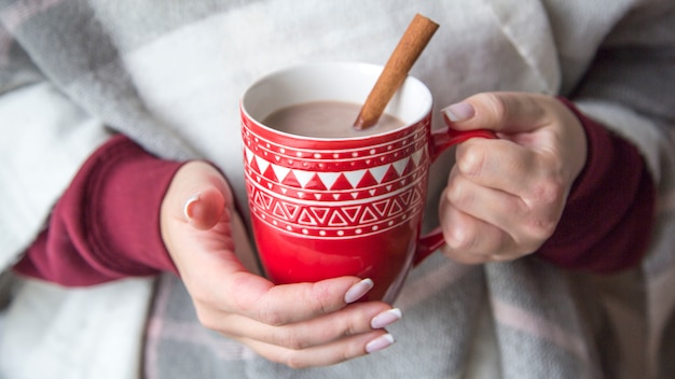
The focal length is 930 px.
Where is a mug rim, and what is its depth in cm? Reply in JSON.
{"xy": [343, 66], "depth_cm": 47.2}
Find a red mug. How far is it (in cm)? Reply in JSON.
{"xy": [340, 181], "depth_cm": 40.2}
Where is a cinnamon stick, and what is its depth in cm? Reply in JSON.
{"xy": [396, 69], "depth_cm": 44.1}
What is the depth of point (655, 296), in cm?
59.2
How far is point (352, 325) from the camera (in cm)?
43.9
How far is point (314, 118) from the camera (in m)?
0.47
